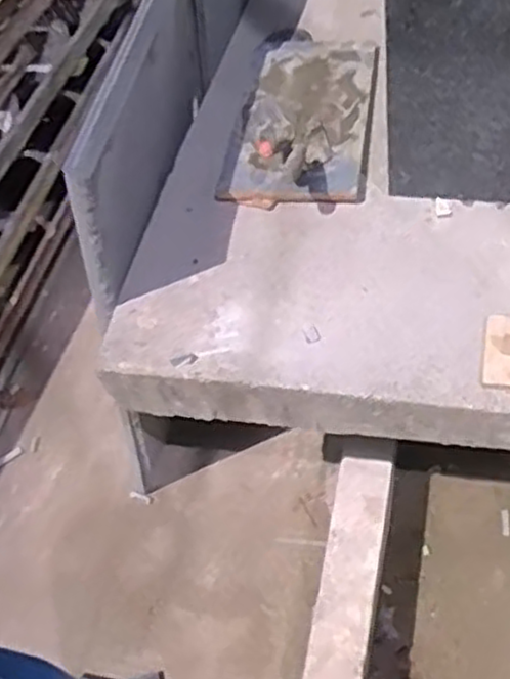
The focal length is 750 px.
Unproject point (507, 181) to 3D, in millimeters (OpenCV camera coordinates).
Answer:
(441, -273, 1281)

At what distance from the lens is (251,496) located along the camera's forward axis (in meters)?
1.906

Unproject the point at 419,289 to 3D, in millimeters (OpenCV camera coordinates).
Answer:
(275, -80, 1228)

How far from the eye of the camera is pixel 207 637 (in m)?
1.711

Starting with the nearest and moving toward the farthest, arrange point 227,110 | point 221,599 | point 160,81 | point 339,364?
point 339,364 → point 160,81 → point 227,110 → point 221,599

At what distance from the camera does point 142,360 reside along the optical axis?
1.237m

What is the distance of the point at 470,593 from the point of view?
5.461 feet

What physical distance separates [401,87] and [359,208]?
0.235m

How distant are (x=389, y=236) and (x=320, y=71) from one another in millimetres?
513

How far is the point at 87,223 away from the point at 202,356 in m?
0.265

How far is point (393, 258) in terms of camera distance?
1.280 m

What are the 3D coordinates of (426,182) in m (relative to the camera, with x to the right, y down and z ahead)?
(0.308, -0.277, 1.325)

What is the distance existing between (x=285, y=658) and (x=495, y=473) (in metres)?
0.670

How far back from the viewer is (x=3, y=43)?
247.6 cm

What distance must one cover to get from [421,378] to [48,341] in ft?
5.183

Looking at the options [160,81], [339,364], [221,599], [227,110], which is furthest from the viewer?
[221,599]

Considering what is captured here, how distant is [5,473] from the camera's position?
211.0 centimetres

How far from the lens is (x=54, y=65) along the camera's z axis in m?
2.675

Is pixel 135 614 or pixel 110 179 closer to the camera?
pixel 110 179

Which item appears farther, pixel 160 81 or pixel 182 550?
pixel 182 550

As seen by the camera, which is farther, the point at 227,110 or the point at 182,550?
the point at 182,550

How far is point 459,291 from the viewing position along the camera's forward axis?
1212 mm

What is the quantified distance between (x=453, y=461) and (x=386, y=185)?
803 mm
